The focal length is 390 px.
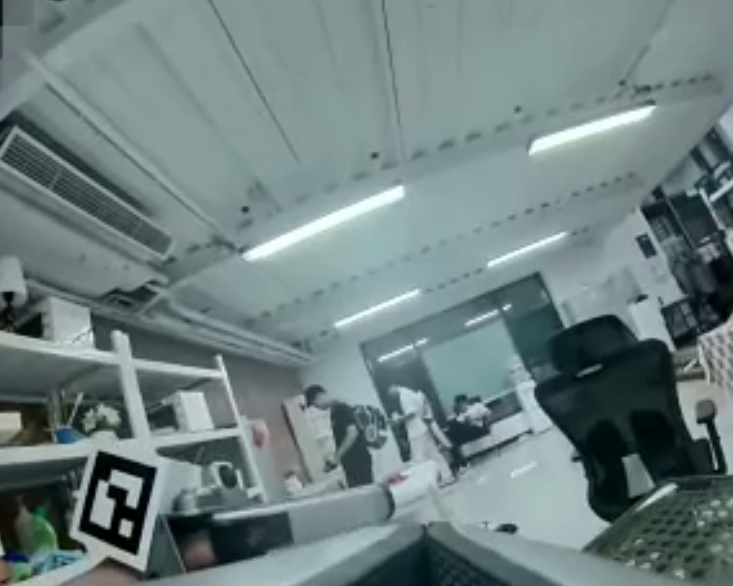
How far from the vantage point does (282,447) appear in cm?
468.3

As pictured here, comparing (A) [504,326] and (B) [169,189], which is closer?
(B) [169,189]

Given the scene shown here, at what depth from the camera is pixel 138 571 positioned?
17.9cm

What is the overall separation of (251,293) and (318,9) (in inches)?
120.71

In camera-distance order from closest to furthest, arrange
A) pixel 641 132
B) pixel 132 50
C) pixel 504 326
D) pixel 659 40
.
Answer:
pixel 132 50 → pixel 659 40 → pixel 641 132 → pixel 504 326

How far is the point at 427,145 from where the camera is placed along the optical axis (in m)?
2.89

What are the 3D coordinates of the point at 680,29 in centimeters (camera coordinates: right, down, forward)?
(232.4, -215.2, 213.7)

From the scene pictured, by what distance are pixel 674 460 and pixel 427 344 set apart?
4.43 m

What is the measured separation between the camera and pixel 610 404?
45.11 inches

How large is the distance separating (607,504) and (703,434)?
203.2 cm

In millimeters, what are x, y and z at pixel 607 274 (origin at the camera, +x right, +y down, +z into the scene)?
(3718, -342, 5305)

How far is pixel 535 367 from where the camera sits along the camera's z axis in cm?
512.3

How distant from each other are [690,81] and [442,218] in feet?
9.70

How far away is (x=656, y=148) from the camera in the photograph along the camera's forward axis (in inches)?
155.29

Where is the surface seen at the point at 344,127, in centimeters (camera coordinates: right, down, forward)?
(-15.9, -106.8, 245.7)

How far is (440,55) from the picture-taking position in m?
2.10

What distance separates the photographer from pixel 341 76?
6.786 ft

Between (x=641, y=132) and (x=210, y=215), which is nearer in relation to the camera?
(x=210, y=215)

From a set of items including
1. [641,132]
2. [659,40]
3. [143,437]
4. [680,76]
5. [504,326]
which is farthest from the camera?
[504,326]

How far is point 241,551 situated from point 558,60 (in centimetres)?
312.2

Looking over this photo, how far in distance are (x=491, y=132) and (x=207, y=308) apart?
311.5 centimetres

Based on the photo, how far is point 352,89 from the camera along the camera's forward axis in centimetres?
217.2
